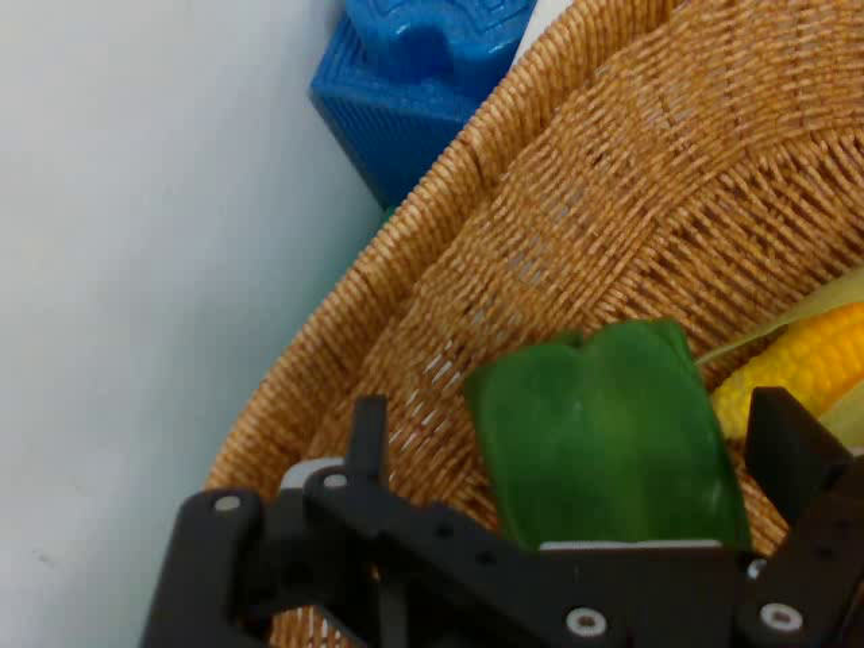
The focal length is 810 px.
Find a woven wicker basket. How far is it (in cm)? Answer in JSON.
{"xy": [664, 162], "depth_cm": 27.3}
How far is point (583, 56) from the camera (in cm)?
23.6
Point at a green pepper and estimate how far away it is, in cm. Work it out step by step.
Location: (598, 428)
Edges: (492, 487), (717, 424)
Apparent span = sqrt((717 - 492)^2 + (487 - 424)^2) = 234 px
Real span: about 5.6 cm
Distance = focal length * real span / apparent span = 810 * 5.6 / 234 = 19.4 cm
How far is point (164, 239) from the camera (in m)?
0.42
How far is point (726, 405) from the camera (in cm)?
23.6
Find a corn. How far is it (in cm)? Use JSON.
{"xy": [814, 361], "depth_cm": 21.8}
